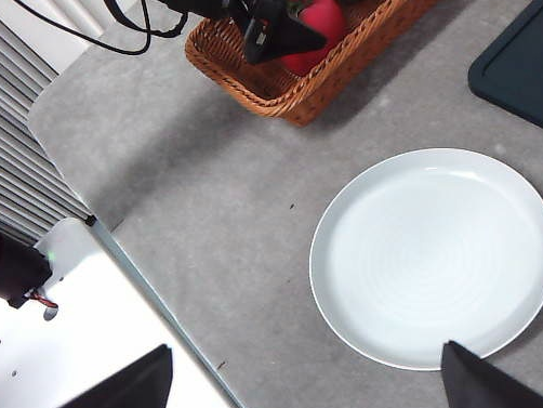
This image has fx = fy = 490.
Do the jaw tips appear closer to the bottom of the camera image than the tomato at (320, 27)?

yes

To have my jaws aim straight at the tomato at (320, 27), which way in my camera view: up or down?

up

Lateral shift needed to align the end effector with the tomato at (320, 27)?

right: 1.2 centimetres

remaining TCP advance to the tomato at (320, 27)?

39.0 centimetres

